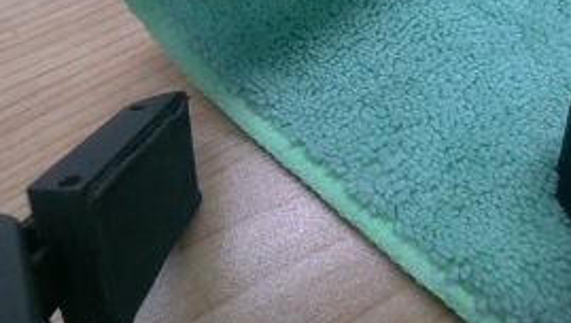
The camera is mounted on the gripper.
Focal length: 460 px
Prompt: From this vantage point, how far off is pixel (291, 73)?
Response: 10.3 centimetres

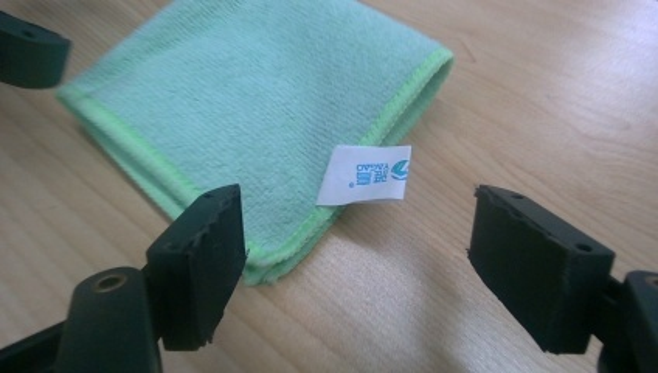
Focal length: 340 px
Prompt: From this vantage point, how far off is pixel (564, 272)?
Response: 6.3 centimetres

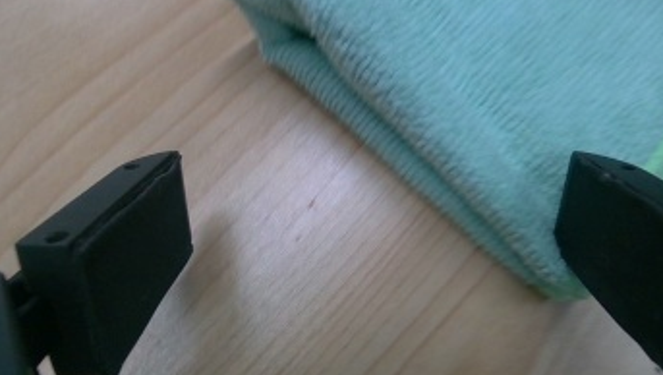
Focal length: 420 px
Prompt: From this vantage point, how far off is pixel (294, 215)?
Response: 11.3 centimetres

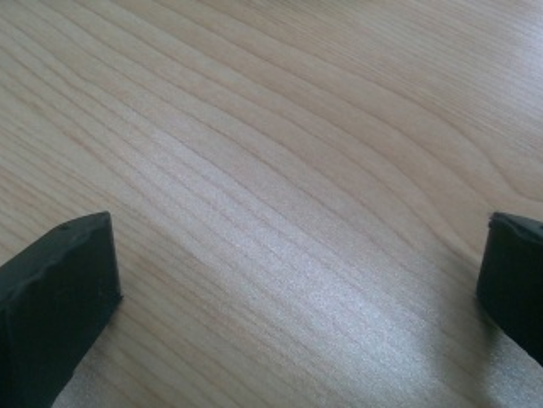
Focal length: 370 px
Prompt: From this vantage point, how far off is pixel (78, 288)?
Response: 6.9 centimetres

